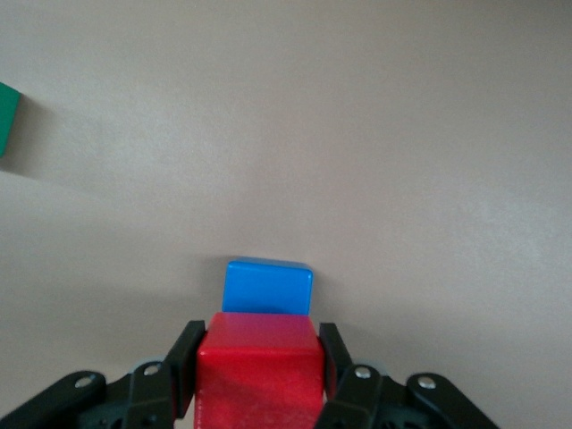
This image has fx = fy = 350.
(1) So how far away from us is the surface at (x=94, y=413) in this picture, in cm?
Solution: 10cm
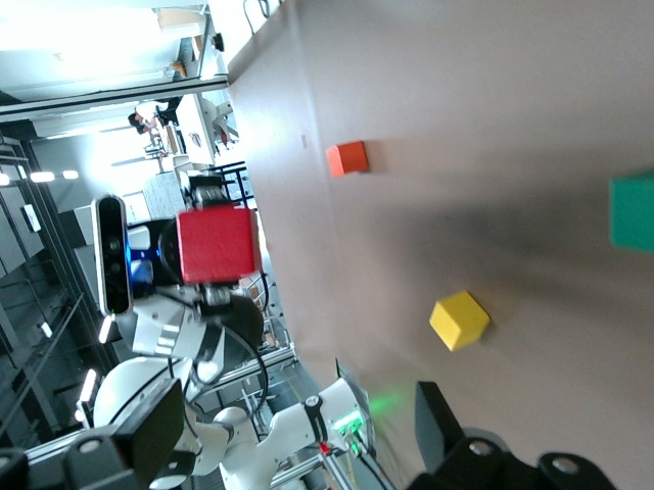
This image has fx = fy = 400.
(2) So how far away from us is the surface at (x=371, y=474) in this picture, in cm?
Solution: 114cm
